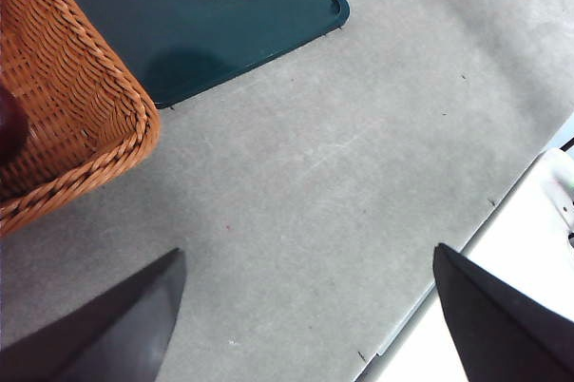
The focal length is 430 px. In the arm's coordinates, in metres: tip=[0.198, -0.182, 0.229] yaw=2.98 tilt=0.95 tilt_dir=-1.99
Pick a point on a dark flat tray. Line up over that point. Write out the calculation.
Dark flat tray: at (189, 12)
Going straight down, the gripper lands at: (210, 352)
Error right in the picture ≈ -0.055 m
Error up in the picture ≈ 0.283 m
Picture right, in the arm's axes = (cos(yaw), sin(yaw)) = (cos(2.98), sin(2.98)) = (-0.987, 0.161)
Picture up, in the arm's axes = (-sin(yaw), cos(yaw)) = (-0.161, -0.987)
Move = error right × picture right + error up × picture up = -0.055 × (-0.987, 0.161) + 0.283 × (-0.161, -0.987) = (0.009, -0.288) m
Goal = tip + move = (0.198, -0.182) + (0.009, -0.288) = (0.207, -0.470) m
Distance to move = √(0.009² + (-0.288)²) = 0.288 m
Lined up already (within 0.02 m)? 0.288 ≥ 0.02, so no
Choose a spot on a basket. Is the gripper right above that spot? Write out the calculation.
Basket: at (67, 105)
Going straight down, the gripper lands at: (210, 352)
Error right in the picture ≈ -0.123 m
Error up in the picture ≈ 0.155 m
Picture right, in the arm's axes = (cos(yaw), sin(yaw)) = (cos(2.98), sin(2.98)) = (-0.987, 0.161)
Picture up, in the arm's axes = (-sin(yaw), cos(yaw)) = (-0.161, -0.987)
Move = error right × picture right + error up × picture up = -0.123 × (-0.987, 0.161) + 0.155 × (-0.161, -0.987) = (0.096, -0.173) m
Goal = tip + move = (0.198, -0.182) + (0.096, -0.173) = (0.294, -0.355) m
Distance to move = √(0.096² + (-0.173)²) = 0.198 m
Lined up (within 0.02 m)? 0.198 ≥ 0.02, so no
